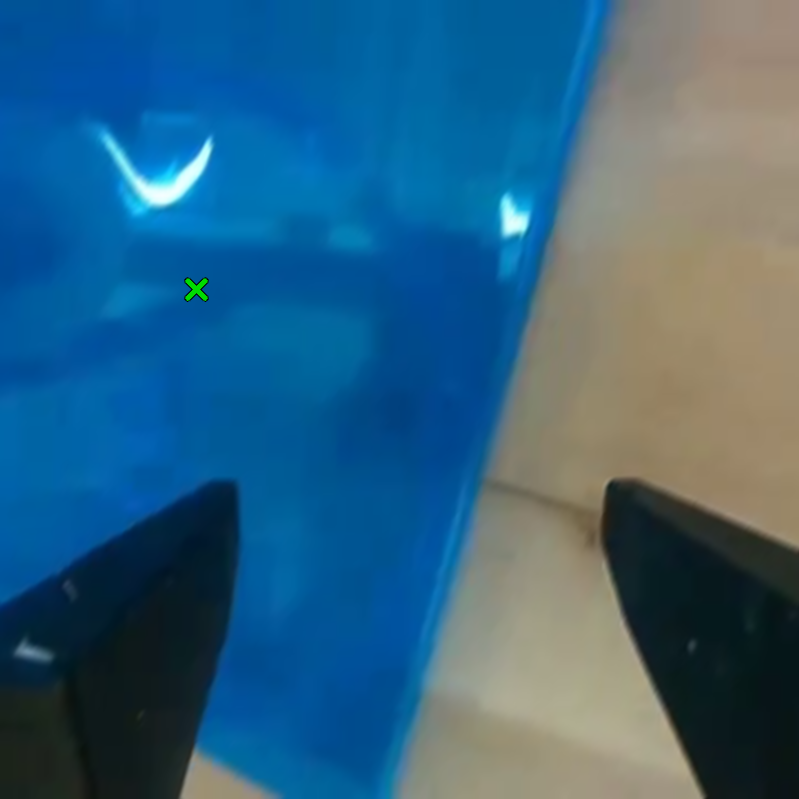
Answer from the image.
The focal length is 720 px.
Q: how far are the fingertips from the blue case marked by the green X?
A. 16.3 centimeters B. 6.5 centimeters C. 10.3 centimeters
B.
